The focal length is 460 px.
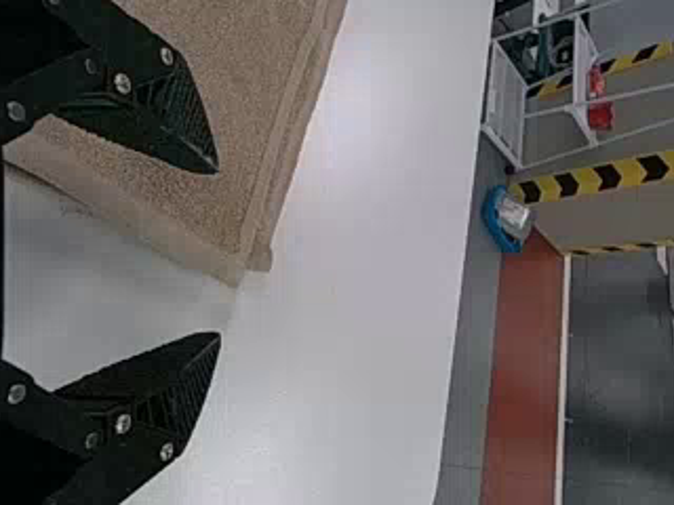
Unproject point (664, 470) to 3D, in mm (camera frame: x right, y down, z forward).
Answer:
(3341, 2234, 4307)

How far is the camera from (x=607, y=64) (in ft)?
7.189

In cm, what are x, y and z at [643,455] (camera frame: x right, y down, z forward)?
(271.0, 180.5, 375.6)

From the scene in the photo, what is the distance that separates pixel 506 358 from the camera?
2.149m

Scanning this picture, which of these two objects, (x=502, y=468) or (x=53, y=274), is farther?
(x=502, y=468)

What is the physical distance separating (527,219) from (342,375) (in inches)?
80.40

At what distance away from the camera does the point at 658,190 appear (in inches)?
76.53

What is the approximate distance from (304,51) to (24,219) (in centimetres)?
19.9

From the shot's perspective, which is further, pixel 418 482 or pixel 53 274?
pixel 418 482

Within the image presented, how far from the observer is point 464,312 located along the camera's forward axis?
1.925m

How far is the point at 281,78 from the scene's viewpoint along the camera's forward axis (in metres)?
0.305

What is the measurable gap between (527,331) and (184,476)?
7.860 feet

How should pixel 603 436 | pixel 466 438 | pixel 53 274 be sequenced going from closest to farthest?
pixel 53 274
pixel 466 438
pixel 603 436

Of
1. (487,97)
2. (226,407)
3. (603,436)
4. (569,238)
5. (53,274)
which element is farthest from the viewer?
(603,436)

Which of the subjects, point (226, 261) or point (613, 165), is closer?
point (226, 261)

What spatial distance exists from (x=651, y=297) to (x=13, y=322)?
5.729 m

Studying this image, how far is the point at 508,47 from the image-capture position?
2.467 metres

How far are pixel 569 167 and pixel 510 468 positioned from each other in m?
1.469

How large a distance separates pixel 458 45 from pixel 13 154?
0.436 meters

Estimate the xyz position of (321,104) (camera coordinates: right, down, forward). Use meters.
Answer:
(-0.011, -0.109, 0.339)

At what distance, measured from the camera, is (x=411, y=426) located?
36.7 cm

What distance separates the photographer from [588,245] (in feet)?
8.471

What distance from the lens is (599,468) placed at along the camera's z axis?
2.930 meters
